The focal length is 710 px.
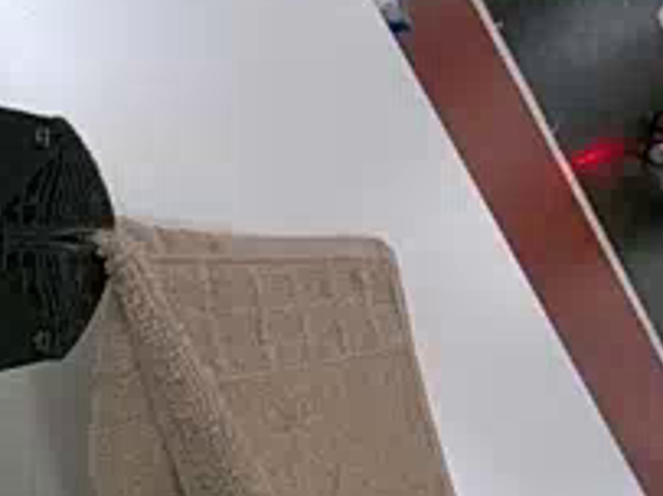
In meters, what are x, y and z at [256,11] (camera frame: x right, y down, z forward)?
(-0.046, -0.145, 0.433)

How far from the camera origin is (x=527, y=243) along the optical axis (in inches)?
105.32

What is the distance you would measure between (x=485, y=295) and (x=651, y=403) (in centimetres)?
295.7

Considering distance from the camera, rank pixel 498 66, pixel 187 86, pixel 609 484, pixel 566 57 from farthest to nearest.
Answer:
pixel 566 57, pixel 498 66, pixel 609 484, pixel 187 86

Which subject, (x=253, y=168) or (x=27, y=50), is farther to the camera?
(x=253, y=168)

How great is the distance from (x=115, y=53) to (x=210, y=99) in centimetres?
5.7

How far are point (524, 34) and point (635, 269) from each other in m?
1.291

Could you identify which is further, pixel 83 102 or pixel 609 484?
pixel 609 484

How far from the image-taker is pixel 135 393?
26.3 cm

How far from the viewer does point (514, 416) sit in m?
0.510

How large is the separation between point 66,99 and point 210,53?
0.100m

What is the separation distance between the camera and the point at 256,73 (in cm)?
41.5

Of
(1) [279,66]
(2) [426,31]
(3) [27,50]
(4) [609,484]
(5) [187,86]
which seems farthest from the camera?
(2) [426,31]

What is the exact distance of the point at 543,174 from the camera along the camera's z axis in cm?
298.4

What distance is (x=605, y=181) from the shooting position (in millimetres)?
3573

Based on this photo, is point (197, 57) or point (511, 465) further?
point (511, 465)

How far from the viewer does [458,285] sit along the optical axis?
19.88 inches

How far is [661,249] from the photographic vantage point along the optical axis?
12.911 feet

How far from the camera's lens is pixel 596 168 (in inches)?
138.38

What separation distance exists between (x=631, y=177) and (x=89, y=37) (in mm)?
4046

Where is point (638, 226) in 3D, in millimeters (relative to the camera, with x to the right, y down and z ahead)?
(1660, -115, 3768)

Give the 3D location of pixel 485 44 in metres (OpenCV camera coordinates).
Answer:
(0.654, -0.868, 2.975)

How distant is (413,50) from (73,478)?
236.5 cm
